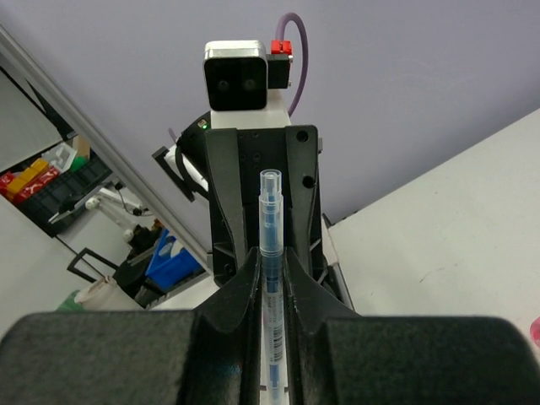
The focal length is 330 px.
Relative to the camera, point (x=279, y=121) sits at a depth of 235 mm.
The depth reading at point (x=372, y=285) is 563 mm.
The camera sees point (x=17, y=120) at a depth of 3050 mm.
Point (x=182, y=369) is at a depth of 31 mm.
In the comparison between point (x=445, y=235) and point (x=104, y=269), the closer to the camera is point (x=445, y=235).
